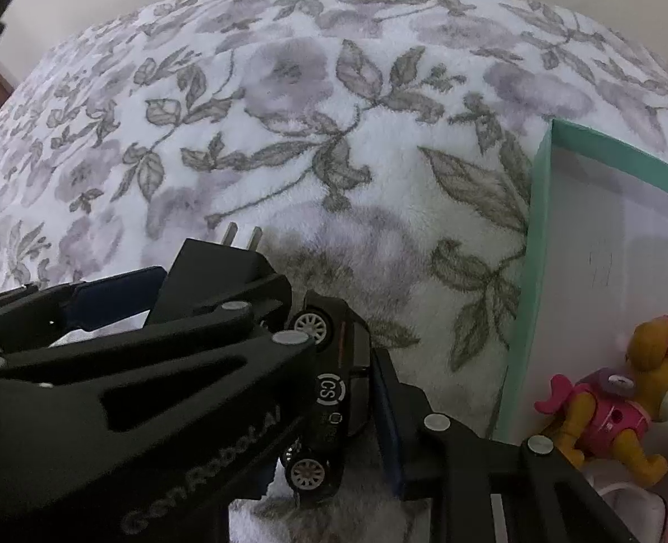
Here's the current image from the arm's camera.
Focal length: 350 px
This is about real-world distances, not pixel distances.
The point at 528,318 and the point at 451,225 are 6 cm apart.
Along the camera's viewing axis, the point at 528,318 is 10 cm out.
Ranking the point at 464,56 and the point at 451,225 by depth, the farther comes out as the point at 464,56.
The distance from the camera to the point at 157,235 is 16 cm.
The photo places the point at 300,129 at a depth of 17 cm.
The segment joining the point at 464,56 and the point at 300,129 has a length of 12 cm.
The distance between the lens and the point at 456,201 is 14 cm.
The point at 406,59 lies at roughly 18 cm from the camera.
